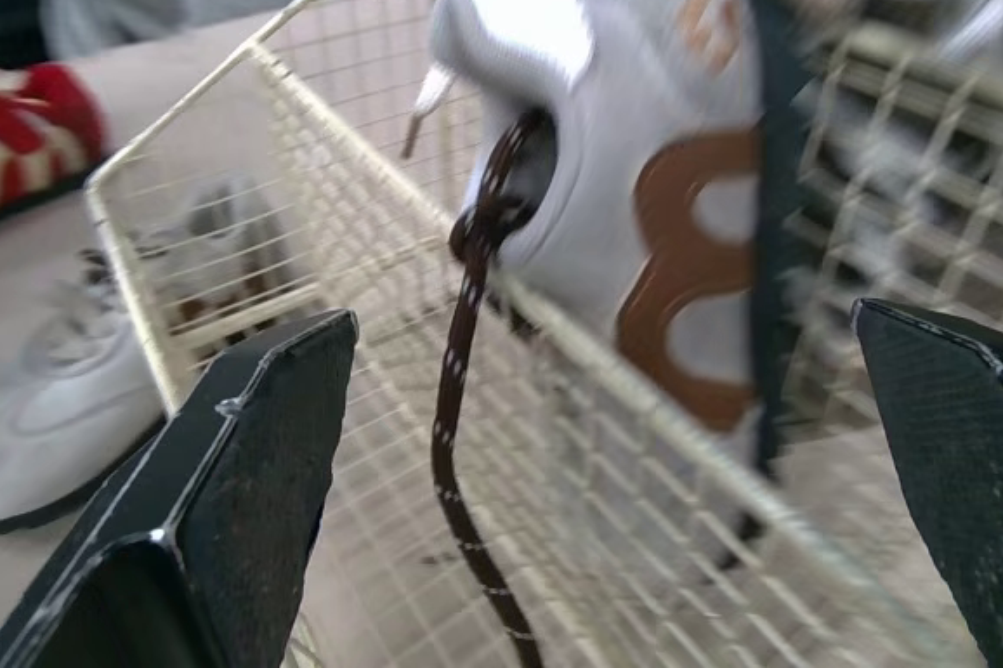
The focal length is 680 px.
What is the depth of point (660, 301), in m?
0.122
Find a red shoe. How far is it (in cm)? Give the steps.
Pixel: (45, 125)
Edges: (47, 65), (47, 200)
Size in pixels = 200 - 65 = 135 px
Physical size: about 7.8 cm
Distance from the camera = focal length * physical size / size in pixels = 680 * 7.8 / 135 = 39.3 cm
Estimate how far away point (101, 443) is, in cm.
23.3
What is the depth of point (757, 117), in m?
0.119
